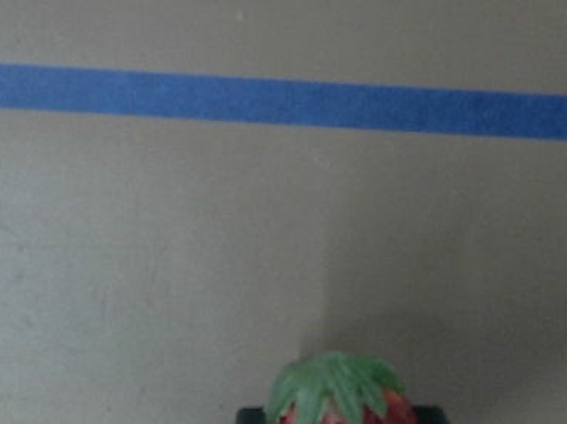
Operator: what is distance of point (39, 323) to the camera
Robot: The range from the camera to point (39, 323) is 17.6 cm.
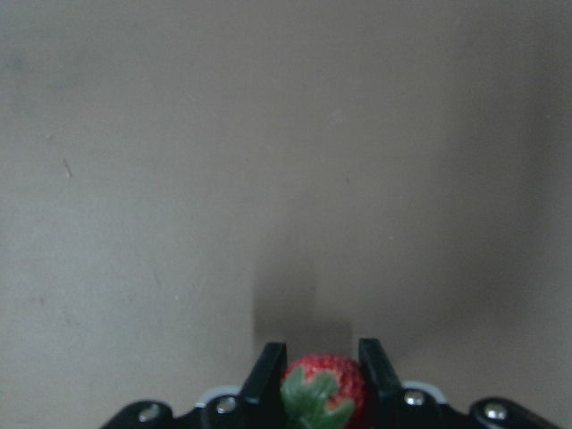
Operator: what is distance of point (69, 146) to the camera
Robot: The range from the camera to point (69, 146) is 14.7 cm.
